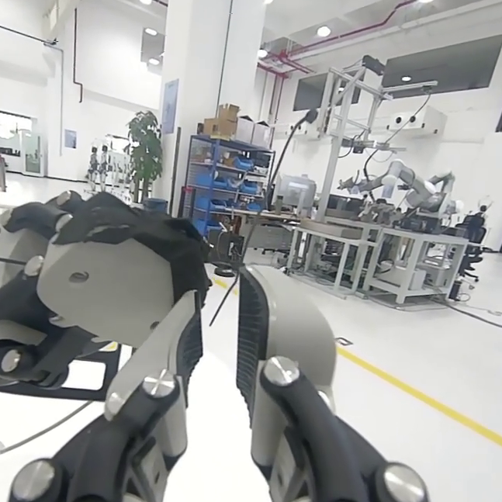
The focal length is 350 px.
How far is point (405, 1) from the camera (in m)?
5.41
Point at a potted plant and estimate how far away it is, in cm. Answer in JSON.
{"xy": [143, 128], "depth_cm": 530.8}
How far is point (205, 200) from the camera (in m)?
5.09
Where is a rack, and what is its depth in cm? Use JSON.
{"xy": [226, 173], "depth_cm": 508.5}
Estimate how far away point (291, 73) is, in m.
6.60
